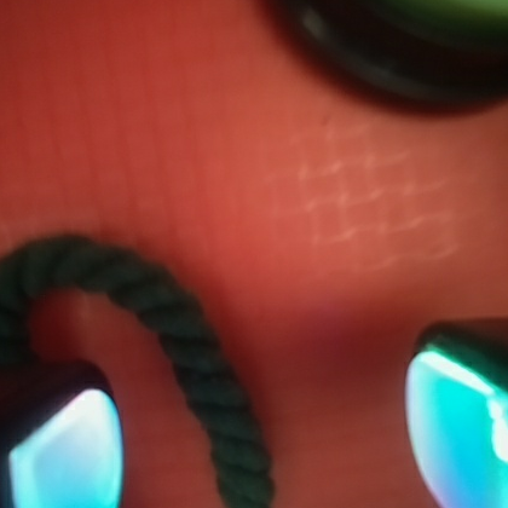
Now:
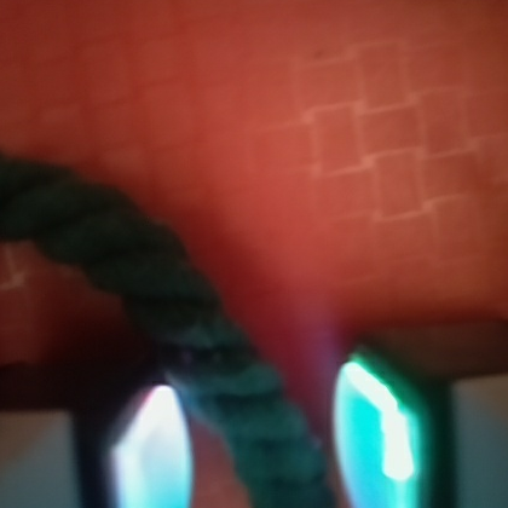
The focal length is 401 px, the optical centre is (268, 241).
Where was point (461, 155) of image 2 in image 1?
[407, 230]
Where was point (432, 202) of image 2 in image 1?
[390, 260]
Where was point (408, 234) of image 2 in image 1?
[375, 280]
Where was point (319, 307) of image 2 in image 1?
[320, 328]
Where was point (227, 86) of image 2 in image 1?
[261, 189]
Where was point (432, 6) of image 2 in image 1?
[387, 137]
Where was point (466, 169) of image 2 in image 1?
[411, 239]
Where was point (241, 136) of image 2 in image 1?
[269, 219]
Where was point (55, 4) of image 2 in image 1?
[149, 134]
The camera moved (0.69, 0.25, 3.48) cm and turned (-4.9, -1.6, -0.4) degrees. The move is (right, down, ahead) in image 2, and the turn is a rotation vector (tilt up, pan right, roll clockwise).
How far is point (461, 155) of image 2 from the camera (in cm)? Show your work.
Same point in image 1: (407, 230)
Lens distortion: small
Without the rotation = (407, 230) rotated by (4.9, 1.6, 0.4) degrees = (421, 196)
Shift in y = 196 - 155 = 41 px
Pixels from centre = 196 - 241 = -45 px
Depth = (focal length * move down - pixels from centre * move ahead) / shift = (401 * 0.25 - (-45) * 3.48) / 41 = (100.25 - (-156.6)) / 41 = 256.85 / 41 = 6.3 cm
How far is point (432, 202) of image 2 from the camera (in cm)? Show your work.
Same point in image 1: (390, 260)
Lens distortion: small
Without the rotation = (390, 260) rotated by (4.9, 1.6, 0.4) degrees = (402, 227)
Shift in x = 402 - 432 = -30 px
Pixels from centre = 402 - 268 = 134 px
Depth = (focal length * move right - pixels from centre * move ahead) / shift = (401 * 0.69 - 134 * 3.48) / (-30) = (276.69 - 466.32) / (-30) = -189.63 / (-30) = 6.3 cm
